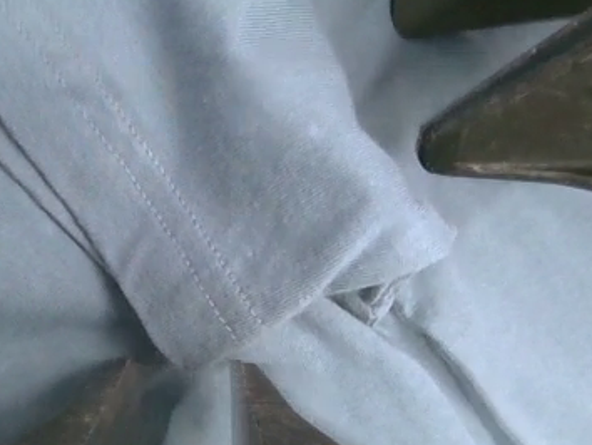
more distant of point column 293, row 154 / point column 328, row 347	point column 328, row 347
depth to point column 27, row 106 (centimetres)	12.4
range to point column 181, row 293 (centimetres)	13.4
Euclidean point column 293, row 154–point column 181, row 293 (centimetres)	3.6
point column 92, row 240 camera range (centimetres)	13.1
